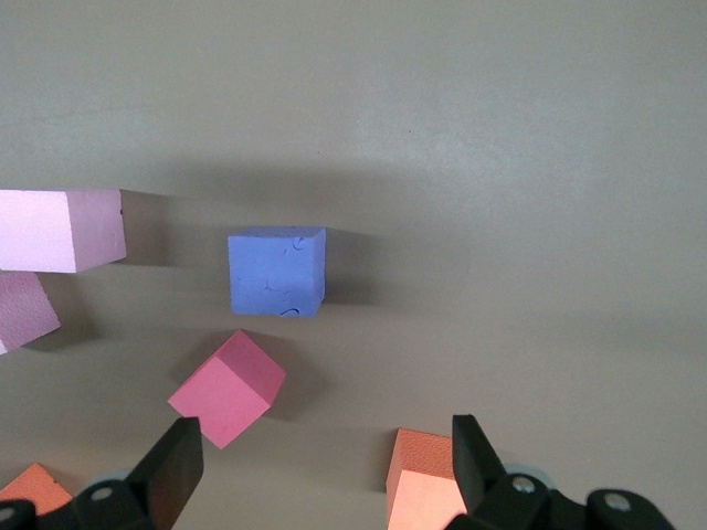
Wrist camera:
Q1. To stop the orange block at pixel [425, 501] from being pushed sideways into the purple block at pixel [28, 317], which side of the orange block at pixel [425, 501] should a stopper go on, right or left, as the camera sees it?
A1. left

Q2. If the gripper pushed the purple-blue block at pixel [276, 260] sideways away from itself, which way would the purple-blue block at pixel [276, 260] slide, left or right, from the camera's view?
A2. left

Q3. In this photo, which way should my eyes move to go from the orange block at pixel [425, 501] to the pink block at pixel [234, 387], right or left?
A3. left

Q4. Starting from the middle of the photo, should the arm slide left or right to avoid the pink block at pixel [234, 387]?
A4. right

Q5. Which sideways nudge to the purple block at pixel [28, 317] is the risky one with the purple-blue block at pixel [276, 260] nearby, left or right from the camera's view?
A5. right

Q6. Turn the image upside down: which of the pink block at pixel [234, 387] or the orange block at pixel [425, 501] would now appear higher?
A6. the orange block

